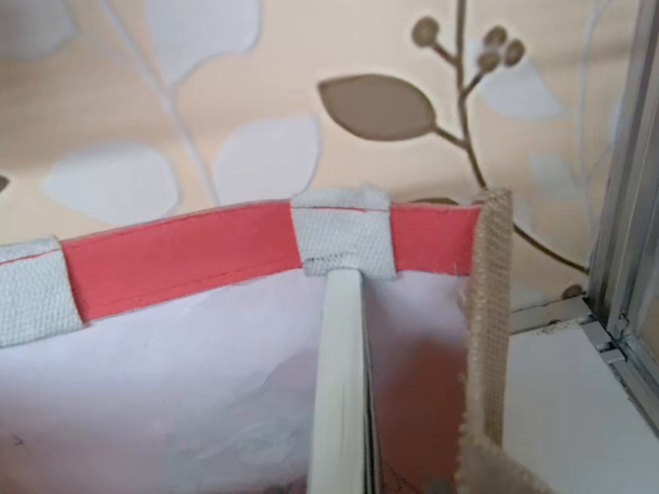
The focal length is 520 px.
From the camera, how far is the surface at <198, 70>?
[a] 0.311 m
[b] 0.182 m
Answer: a
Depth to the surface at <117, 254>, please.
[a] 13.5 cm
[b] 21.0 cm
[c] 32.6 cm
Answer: b
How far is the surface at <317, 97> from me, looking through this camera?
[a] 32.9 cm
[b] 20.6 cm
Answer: a
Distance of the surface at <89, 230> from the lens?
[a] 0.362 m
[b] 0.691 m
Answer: a
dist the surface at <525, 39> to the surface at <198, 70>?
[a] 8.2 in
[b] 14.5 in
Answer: a
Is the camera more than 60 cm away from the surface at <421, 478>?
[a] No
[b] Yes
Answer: a
